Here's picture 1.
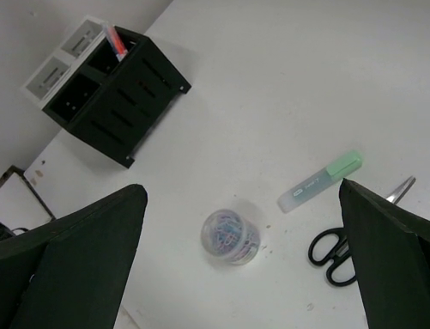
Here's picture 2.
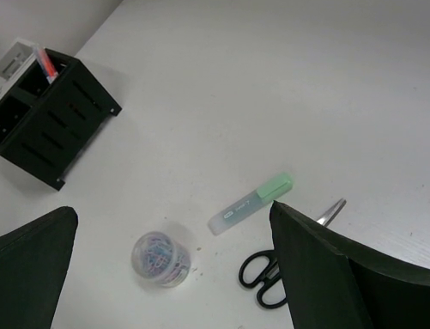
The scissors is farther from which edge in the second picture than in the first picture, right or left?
right
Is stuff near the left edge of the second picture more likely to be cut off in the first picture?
no
